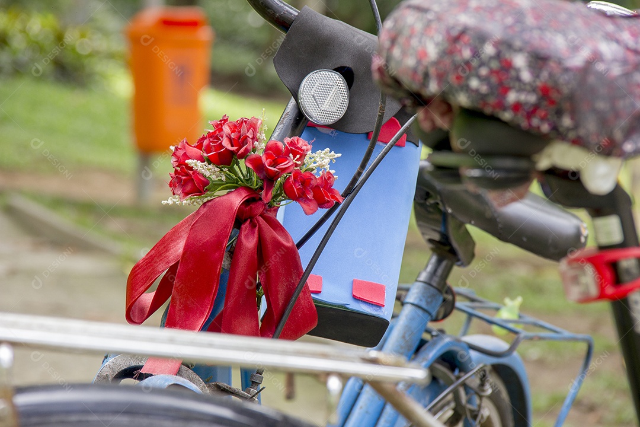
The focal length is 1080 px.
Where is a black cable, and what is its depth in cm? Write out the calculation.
Pixel: (336, 222)
Opposite edges: (273, 337), (413, 115)
Size in pixels = √((413 - 273)² + (337 - 115)²) = 262 px
Physical size ≈ 27.8 cm
Distance = focal length · physical size / size in pixels = 1080 · 27.8 / 262 = 114.6 cm
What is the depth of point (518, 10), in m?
0.844
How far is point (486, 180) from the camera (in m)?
0.896
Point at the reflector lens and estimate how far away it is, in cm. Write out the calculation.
Pixel: (324, 96)
Opposite edges: (323, 124), (324, 70)
Size in pixels = √((324 - 323)² + (124 - 70)²) = 54 px
Physical size ≈ 5.9 cm
Distance = focal length · physical size / size in pixels = 1080 · 5.9 / 54 = 118.0 cm
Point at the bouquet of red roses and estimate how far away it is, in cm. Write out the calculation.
Pixel: (261, 240)
Opposite edges: (170, 372), (285, 138)
Size in pixels = √((285 - 170)² + (372 - 138)²) = 261 px
Physical size ≈ 26.9 cm
Distance = focal length · physical size / size in pixels = 1080 · 26.9 / 261 = 111.3 cm
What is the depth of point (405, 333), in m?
1.373
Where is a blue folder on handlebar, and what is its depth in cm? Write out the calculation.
Pixel: (359, 240)
Opposite edges: (347, 341), (367, 136)
Size in pixels = √((367 - 347)² + (341 - 136)²) = 206 px
Physical size ≈ 23.0 cm
Distance = focal length · physical size / size in pixels = 1080 · 23.0 / 206 = 120.6 cm
